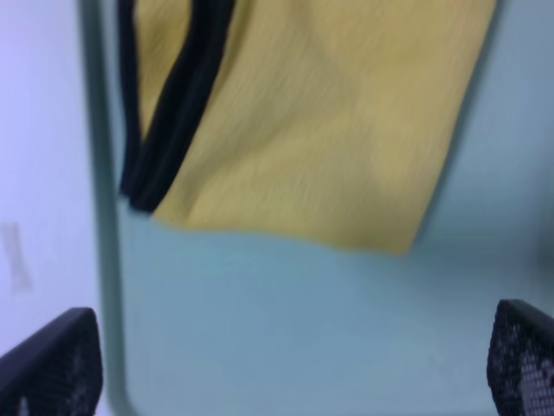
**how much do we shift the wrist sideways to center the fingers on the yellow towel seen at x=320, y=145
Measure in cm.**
Best guess: 1.8 centimetres to the right.

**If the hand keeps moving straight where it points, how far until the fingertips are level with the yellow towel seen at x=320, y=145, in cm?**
15.3 centimetres from the fingertips.

